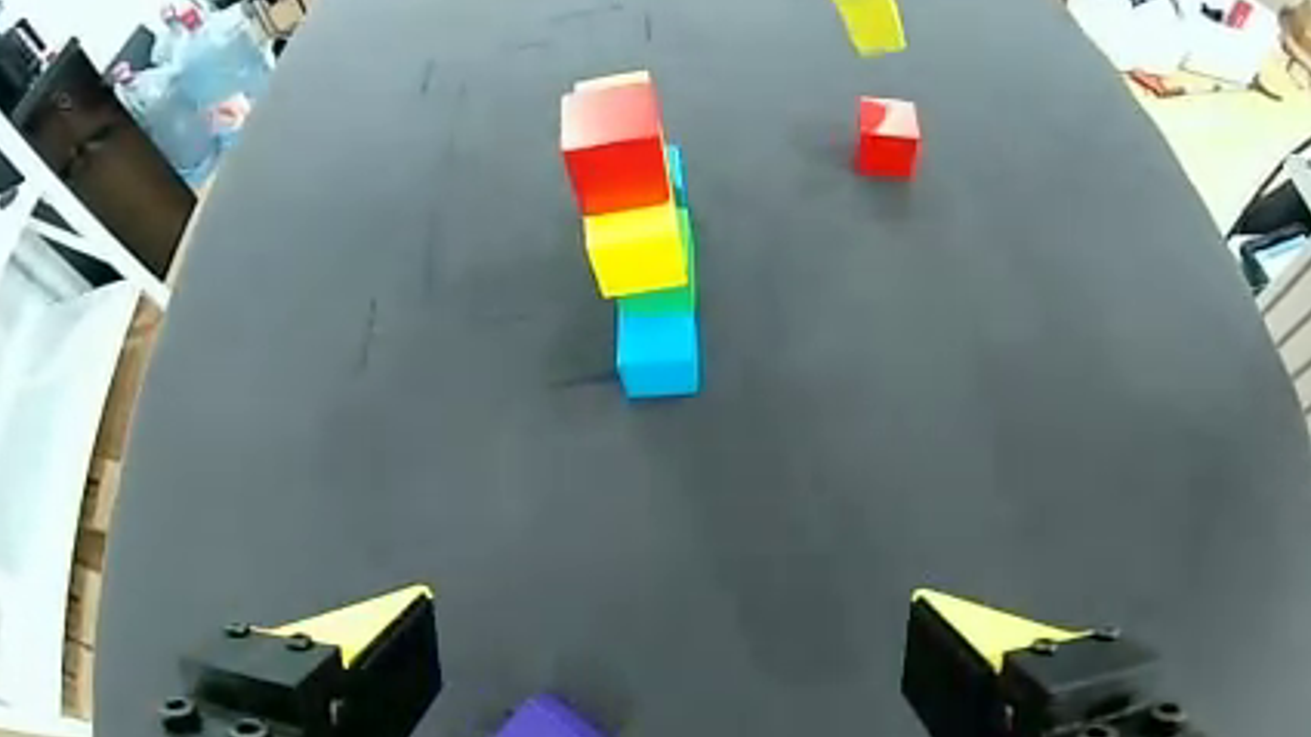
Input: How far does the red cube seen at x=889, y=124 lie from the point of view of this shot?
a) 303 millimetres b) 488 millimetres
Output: a) 303 millimetres
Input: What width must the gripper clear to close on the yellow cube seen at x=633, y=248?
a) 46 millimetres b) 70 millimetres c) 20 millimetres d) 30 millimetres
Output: d) 30 millimetres
